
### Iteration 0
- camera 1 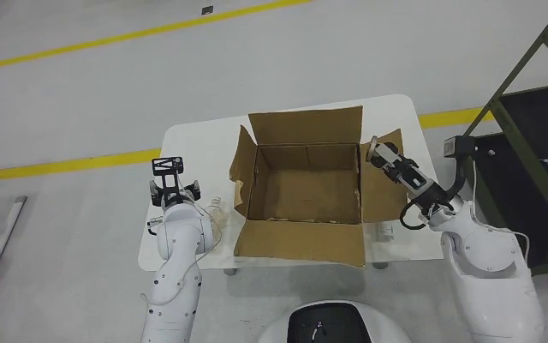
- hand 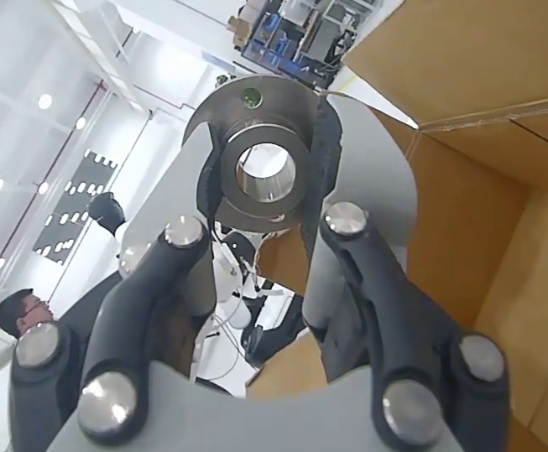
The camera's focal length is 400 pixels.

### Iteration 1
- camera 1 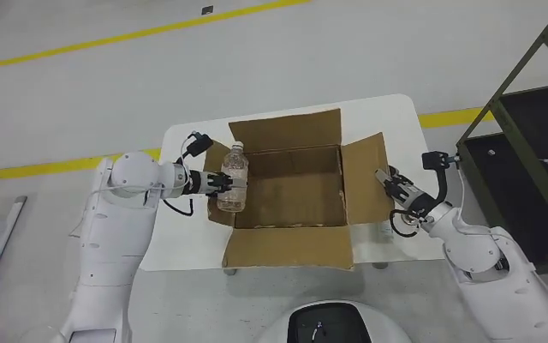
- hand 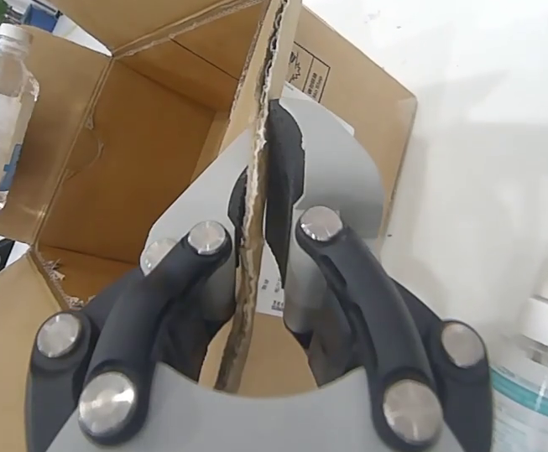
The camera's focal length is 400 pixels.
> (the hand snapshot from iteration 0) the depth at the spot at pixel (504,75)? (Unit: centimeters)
26.0
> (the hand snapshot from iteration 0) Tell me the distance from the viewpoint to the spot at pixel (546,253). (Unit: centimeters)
42.2

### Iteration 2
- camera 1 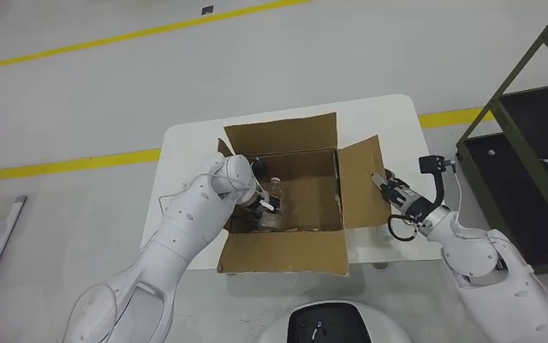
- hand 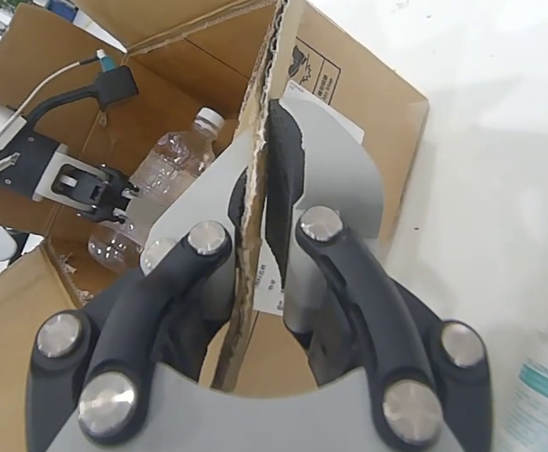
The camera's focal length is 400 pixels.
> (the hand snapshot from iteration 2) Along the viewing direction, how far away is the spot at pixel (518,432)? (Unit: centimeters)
20.2
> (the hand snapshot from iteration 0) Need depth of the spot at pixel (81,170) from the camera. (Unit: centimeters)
814.3
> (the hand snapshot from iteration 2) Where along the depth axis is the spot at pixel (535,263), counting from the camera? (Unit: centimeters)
23.8
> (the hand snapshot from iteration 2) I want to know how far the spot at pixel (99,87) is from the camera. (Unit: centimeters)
34.7
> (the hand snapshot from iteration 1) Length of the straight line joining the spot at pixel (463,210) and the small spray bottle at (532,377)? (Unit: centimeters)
10.7
